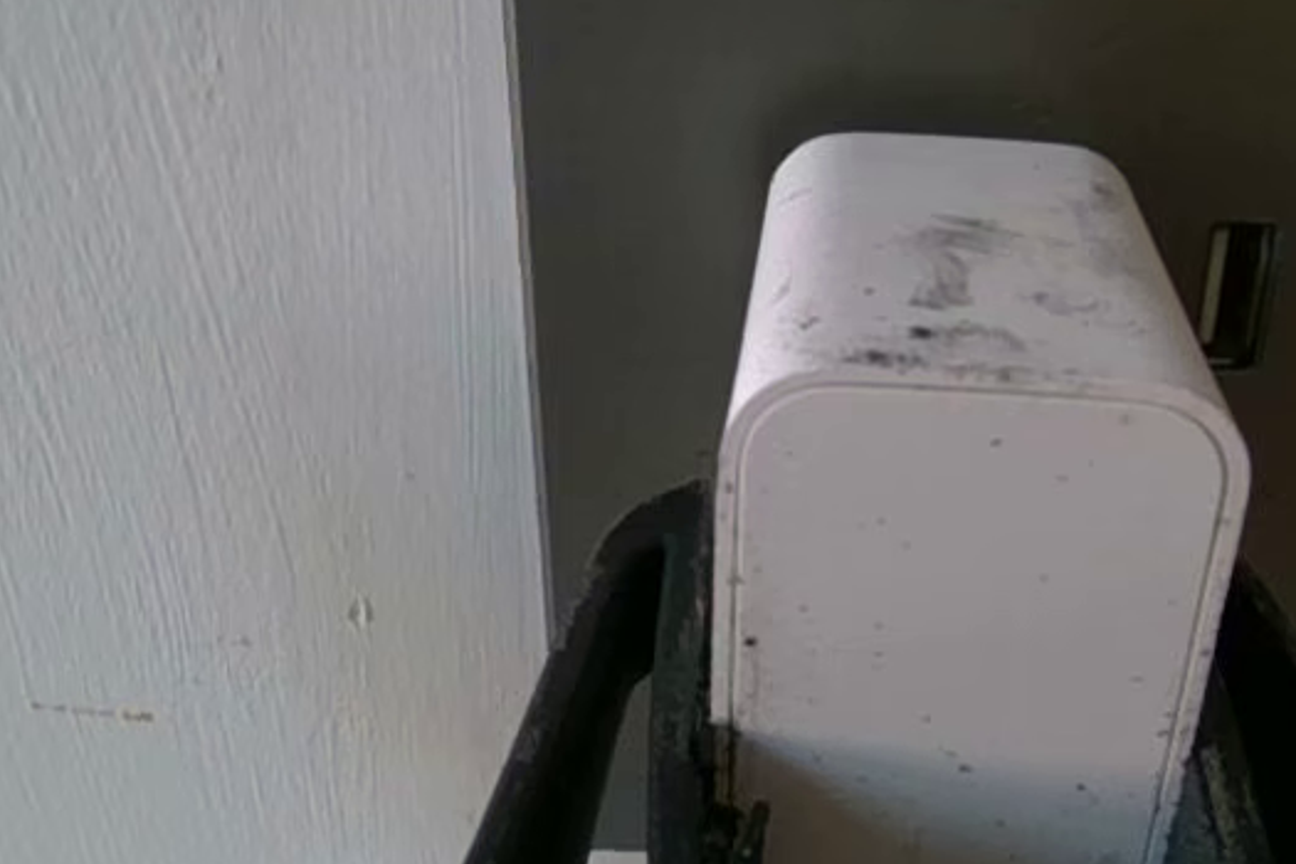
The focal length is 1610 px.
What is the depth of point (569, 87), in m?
0.135
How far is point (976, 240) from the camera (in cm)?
11.2
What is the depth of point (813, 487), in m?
0.093
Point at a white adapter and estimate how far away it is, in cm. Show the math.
Pixel: (976, 448)
Edge pixels: (714, 611), (1212, 637)
Size in the image = sqrt((1212 - 714)^2 + (637 - 611)^2) = 499 px
Physical size ≈ 3.0 cm
Depth = focal length * physical size / size in the image = 1610 * 3.0 / 499 = 9.7 cm
